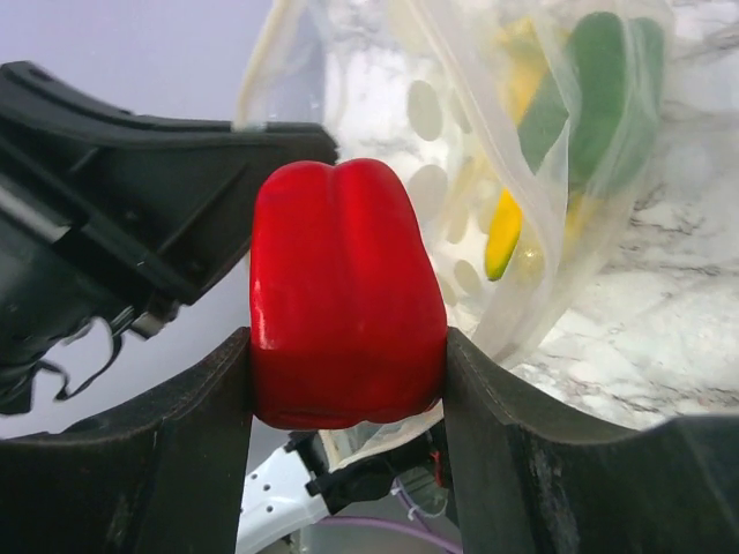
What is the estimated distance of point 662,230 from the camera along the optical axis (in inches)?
11.16

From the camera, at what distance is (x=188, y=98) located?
53.9cm

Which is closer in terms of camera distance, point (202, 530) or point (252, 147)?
point (202, 530)

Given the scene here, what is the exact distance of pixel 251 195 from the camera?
18.0 cm

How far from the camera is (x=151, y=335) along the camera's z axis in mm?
174

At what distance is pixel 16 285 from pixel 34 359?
0.046 m

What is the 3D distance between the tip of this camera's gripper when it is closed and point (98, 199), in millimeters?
103

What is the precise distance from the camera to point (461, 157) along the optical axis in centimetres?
40.9

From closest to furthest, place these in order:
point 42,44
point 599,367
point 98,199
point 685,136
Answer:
1. point 98,199
2. point 685,136
3. point 599,367
4. point 42,44

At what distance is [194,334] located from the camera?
0.623 metres

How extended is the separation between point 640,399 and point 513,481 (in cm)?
29.5

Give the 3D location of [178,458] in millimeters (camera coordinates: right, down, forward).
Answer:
(-32, 30, 75)

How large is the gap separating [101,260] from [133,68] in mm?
438

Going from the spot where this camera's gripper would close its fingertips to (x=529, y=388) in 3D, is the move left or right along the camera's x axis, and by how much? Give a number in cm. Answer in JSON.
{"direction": "right", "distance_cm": 3.8}

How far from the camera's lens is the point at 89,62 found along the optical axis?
476 mm

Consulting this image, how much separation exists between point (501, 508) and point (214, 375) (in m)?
0.065

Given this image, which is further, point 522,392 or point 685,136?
point 685,136

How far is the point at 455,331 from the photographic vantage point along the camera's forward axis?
5.39 inches

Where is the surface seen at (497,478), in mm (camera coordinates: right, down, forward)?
(21, 34, 78)

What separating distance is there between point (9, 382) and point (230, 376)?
0.486ft

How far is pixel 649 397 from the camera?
304mm

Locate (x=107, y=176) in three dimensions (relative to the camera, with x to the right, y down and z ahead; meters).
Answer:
(-0.094, -0.037, 0.160)

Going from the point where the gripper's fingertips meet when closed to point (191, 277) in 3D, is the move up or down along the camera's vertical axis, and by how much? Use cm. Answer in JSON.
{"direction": "up", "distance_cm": 2.0}

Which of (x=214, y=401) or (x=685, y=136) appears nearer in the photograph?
(x=214, y=401)

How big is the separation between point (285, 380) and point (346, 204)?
0.178 ft

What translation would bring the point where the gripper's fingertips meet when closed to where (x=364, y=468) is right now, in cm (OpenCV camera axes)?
(-0.2, 15.4, 26.8)

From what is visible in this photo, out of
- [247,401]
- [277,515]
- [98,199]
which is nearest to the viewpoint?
[247,401]
